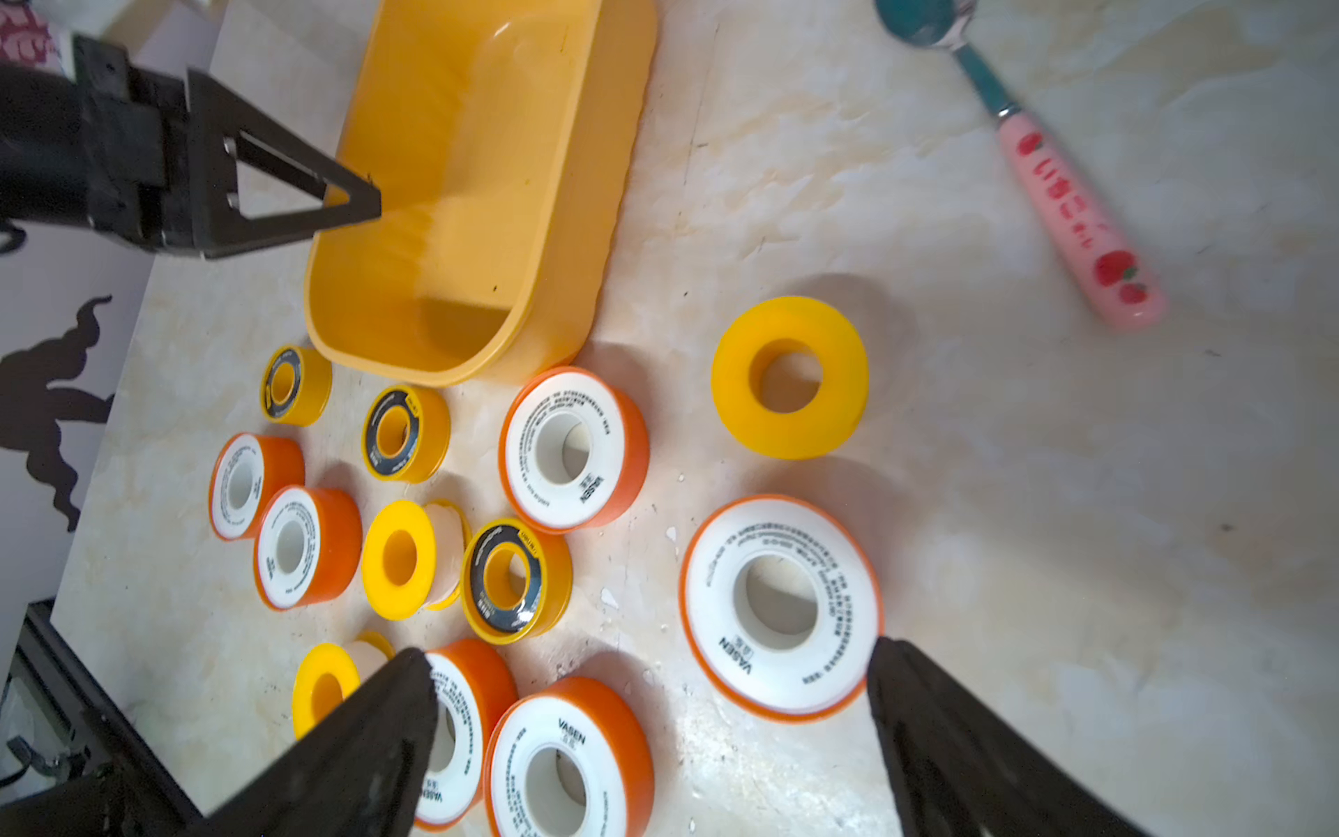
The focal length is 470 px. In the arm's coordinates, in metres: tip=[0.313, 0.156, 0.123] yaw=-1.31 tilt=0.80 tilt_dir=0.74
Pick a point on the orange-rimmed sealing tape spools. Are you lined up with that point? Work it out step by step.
Orange-rimmed sealing tape spools: pixel (780, 609)
Going straight down, the gripper lands at: (773, 598)
Error right in the image ≈ 0.002 m
Error up in the image ≈ -0.005 m
Image right, in the arm's axes = (cos(yaw), sin(yaw)) = (cos(-1.31), sin(-1.31)) = (0.258, -0.966)
Image up, in the arm's axes = (-sin(yaw), cos(yaw)) = (0.966, 0.258)
Move = error right × image right + error up × image up = 0.002 × (0.258, -0.966) + (-0.005) × (0.966, 0.258) = (-0.004, -0.003) m
Target = tip + move = (0.313, 0.156) + (-0.004, -0.003) = (0.309, 0.153) m
Distance to move = √((-0.004)² + (-0.003)²) = 0.005 m
Lined up (within 0.02 m)? 0.005 < 0.02, so yes
